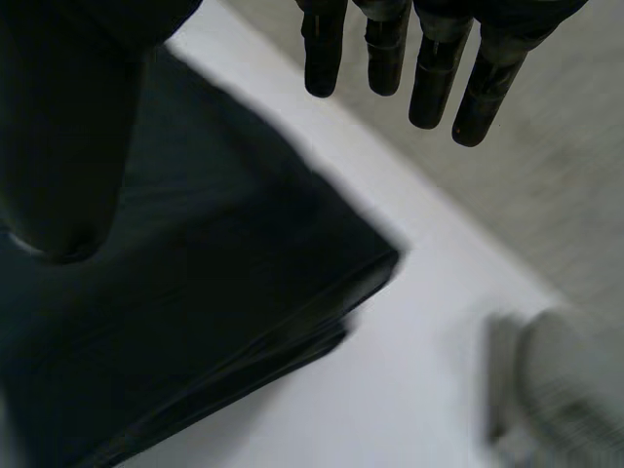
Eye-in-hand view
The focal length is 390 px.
Estimate the camera's range to point (471, 240).
A: 34 cm
B: 60 cm
-> B
What's the as-the-crow-flies distance from point (471, 240) to point (360, 150)?
A: 11 cm
B: 16 cm
C: 32 cm
D: 22 cm
-> D
Out of point (462, 384) and point (622, 160), which one is the farther away?
A: point (622, 160)
B: point (462, 384)
-> A
how far is point (464, 151) from point (622, 160) in real life
A: 21 cm
B: 44 cm
-> A
Has point (464, 151) got more than 89 cm of space between it and the camera?
A: No
B: Yes
-> A
Of point (469, 298) and point (619, 159), which is a longer way from the camera?
A: point (469, 298)
B: point (619, 159)
-> B
Camera-to-point (360, 150) range?
A: 59 cm
B: 19 cm
C: 104 cm
D: 34 cm
-> A
Estimate the real-world distance between point (469, 298) and point (462, 384).
A: 24 cm
B: 15 cm
C: 9 cm
-> B
